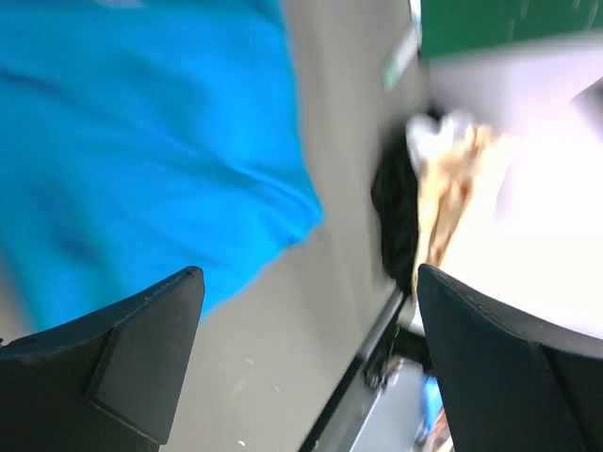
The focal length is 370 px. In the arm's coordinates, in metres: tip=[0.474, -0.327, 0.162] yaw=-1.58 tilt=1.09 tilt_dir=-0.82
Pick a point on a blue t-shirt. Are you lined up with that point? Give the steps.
Blue t-shirt: at (141, 151)
Where the gripper would land if it went straight down: (161, 238)
Offset right in the picture ≈ -0.001 m
Offset up in the picture ≈ 0.049 m
Picture right, in the arm's axes = (cos(yaw), sin(yaw)) = (cos(-1.58), sin(-1.58)) = (-0.009, -1.000)
Picture up, in the arm's axes = (-sin(yaw), cos(yaw)) = (1.000, -0.009)
Move = offset right × picture right + offset up × picture up = -0.001 × (-0.009, -1.000) + 0.049 × (1.000, -0.009) = (0.049, 0.001) m
Goal = tip + move = (0.474, -0.327) + (0.049, 0.001) = (0.523, -0.326) m
Distance to move = √(0.049² + 0.001²) = 0.049 m
Lined up (within 0.02 m)? 0.049 ≥ 0.02, so no
